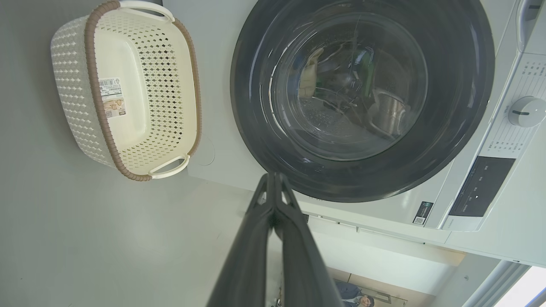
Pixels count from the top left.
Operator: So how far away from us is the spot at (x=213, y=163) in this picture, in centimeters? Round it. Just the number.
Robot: 56
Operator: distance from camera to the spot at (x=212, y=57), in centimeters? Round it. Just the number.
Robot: 47
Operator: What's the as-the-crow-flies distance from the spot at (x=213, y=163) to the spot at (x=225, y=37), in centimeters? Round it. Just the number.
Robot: 31
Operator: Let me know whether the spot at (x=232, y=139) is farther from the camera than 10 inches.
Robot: Yes
